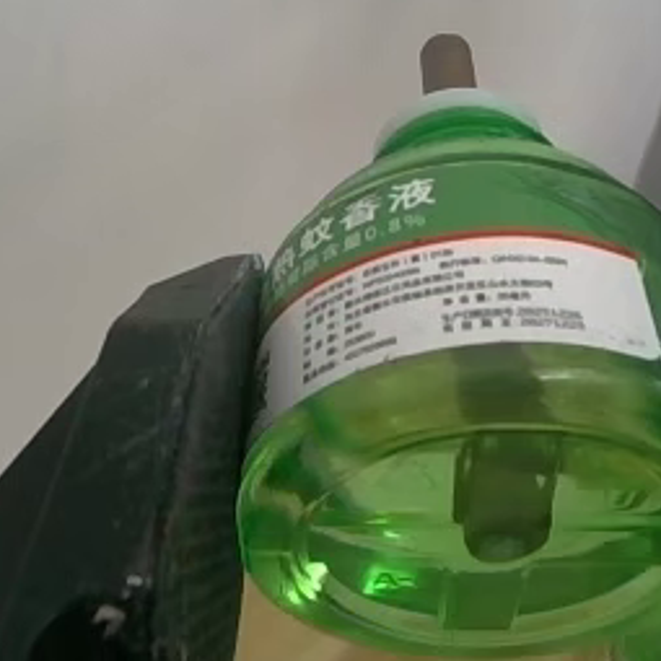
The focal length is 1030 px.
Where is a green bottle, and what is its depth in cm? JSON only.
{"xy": [496, 457], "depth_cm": 7.5}
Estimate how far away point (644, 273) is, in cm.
8.1
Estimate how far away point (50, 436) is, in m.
0.069
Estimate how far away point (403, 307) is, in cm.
7.7
